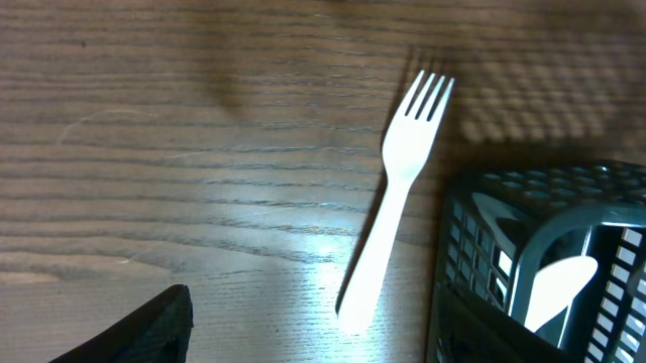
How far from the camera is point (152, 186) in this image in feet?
0.558

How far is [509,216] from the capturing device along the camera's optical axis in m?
0.137

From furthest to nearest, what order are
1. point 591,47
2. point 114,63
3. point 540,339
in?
point 591,47 → point 114,63 → point 540,339

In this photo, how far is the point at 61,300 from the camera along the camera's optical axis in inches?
7.37

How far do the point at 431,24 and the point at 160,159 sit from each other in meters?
0.150

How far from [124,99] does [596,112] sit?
0.249 meters

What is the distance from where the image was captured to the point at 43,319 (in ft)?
0.624

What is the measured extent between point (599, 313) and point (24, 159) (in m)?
0.339

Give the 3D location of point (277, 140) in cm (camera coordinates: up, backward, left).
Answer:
(2.1, -16.9, 2.5)

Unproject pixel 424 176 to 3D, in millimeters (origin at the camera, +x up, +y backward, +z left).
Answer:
(3, -185, -55)

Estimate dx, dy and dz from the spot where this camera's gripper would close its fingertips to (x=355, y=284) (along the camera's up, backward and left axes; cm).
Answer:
(-3.0, -10.8, -1.9)

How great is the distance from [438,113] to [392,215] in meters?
0.062

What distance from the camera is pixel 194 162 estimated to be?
0.552ft

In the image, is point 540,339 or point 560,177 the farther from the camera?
point 560,177

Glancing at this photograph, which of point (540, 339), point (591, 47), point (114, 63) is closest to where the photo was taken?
point (540, 339)

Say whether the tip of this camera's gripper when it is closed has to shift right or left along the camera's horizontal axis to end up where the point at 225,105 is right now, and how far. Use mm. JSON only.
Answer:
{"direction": "left", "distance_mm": 48}

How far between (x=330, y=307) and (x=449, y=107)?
0.139 meters

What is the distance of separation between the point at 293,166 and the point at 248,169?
0.92 inches

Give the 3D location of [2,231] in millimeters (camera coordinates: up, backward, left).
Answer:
(-26, -170, 169)

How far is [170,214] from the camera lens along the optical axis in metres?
0.176

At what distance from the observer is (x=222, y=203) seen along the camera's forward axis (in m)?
0.177

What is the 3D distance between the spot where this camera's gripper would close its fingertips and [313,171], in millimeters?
91

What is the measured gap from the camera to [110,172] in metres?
0.166

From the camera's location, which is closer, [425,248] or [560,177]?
[560,177]

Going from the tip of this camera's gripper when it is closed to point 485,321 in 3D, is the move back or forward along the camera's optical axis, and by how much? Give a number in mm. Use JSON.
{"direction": "back", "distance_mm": 24}

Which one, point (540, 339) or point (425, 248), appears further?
point (425, 248)

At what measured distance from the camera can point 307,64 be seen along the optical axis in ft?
0.517
